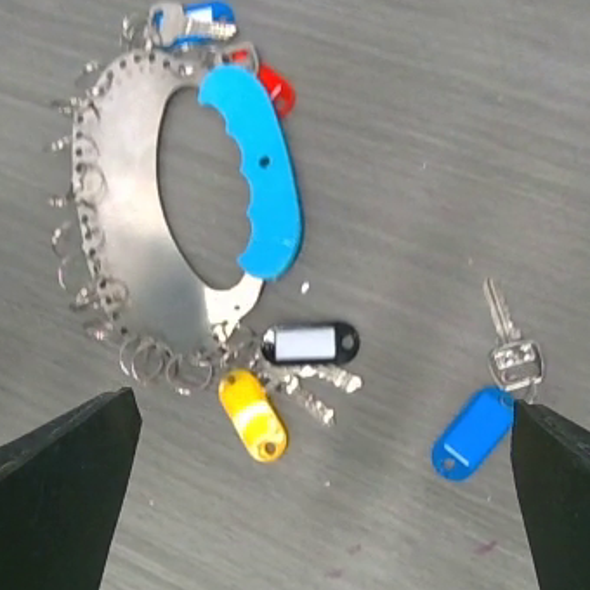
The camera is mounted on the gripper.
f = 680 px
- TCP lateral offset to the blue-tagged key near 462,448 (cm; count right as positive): 6
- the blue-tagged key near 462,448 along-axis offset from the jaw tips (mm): 80
